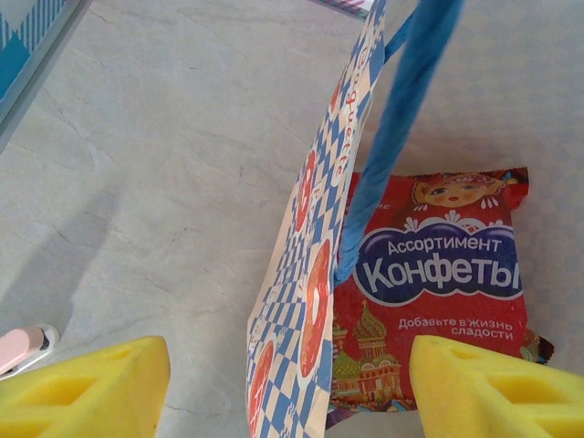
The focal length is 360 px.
Can you see whether the point at 51,154 or the point at 223,27 is farther from the camera? Answer in JSON. Answer: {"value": "point at 223,27"}
Can you see whether the point at 23,342 or the point at 160,167 is farther from the camera? Answer in JSON. Answer: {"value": "point at 160,167"}
Can you see whether the point at 500,293 or the point at 182,351 is farther from the camera? Answer in JSON. Answer: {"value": "point at 182,351"}
does the camera sit more than 80 centimetres from the point at 93,155
Answer in JSON. Answer: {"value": false}
How long would a straight line from the point at 160,167 to the point at 93,155 be? Measure in centimeters. Round it. Answer in JSON. Answer: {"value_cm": 7}
I need the actual distance from the point at 23,342 to the point at 223,27, not the on-screen one. Measure in centimeters. Round it. Answer in JSON. Answer: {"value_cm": 38}
how far apart the point at 500,293 and the point at 51,154
Measure in centimeters. Round it. Answer in JSON. Answer: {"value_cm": 41}
